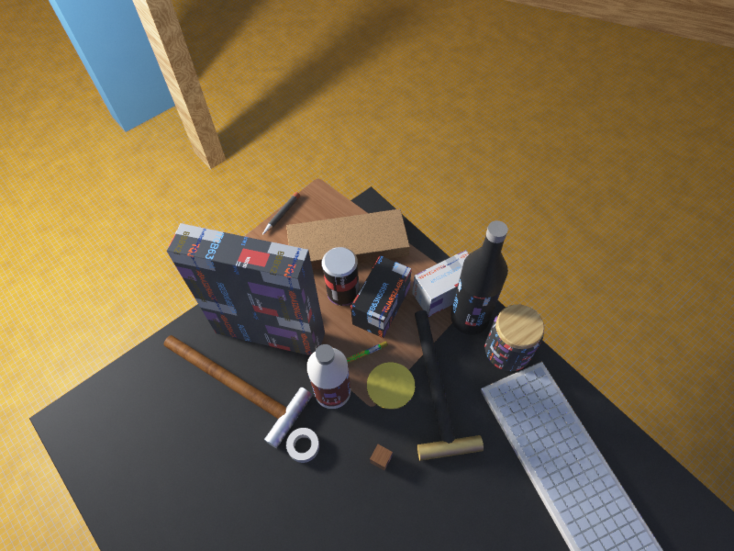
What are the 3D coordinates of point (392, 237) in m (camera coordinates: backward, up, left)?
(-1.158, 0.080, -0.053)

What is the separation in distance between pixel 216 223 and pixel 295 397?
1.443 m

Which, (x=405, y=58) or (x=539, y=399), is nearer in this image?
(x=539, y=399)

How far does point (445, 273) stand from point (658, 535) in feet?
1.832

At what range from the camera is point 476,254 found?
906 mm

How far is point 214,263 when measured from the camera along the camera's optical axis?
2.725ft

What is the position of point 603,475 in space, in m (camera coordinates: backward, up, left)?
(-0.927, -0.334, -0.395)

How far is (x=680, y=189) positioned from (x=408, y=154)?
115.3cm

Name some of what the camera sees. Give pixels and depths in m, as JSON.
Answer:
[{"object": "box", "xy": [381, 297], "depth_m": 1.037}, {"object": "marker", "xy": [282, 211], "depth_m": 1.225}]

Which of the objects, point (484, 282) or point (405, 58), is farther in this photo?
point (405, 58)

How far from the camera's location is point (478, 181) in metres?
2.372

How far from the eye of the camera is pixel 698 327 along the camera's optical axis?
2.005 m

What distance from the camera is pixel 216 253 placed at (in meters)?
0.831

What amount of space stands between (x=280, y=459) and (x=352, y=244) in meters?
0.444

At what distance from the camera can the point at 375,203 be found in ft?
4.102

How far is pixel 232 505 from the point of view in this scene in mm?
929

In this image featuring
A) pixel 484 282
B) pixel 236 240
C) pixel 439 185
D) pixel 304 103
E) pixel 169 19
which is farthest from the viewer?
pixel 304 103

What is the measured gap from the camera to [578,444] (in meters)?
0.953
